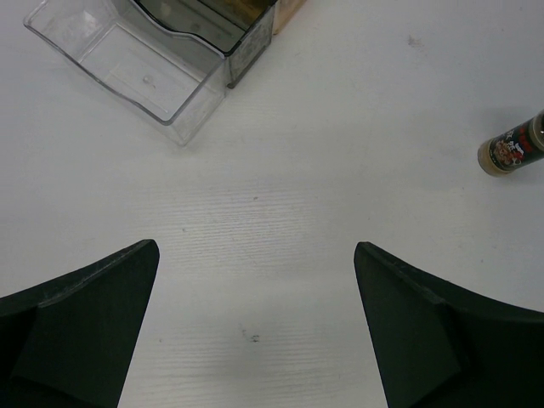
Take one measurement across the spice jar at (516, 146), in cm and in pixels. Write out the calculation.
Actual span ≈ 3.3 cm
Edge pixels: (508, 132), (526, 164)
Span in pixels = √((526 − 508)² + (164 − 132)²) = 37 px
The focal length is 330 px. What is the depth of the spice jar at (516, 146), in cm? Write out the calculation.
Depth = focal length × actual span ÷ span in pixels = 330 × 3.3 ÷ 37 = 29.4 cm
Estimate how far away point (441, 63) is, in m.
0.362
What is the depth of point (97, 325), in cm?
9.8
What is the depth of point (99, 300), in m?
0.099
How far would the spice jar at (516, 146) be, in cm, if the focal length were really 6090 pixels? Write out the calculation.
Depth = focal length × actual span ÷ span in pixels = 6090 × 3.3 ÷ 37 = 543.2 cm
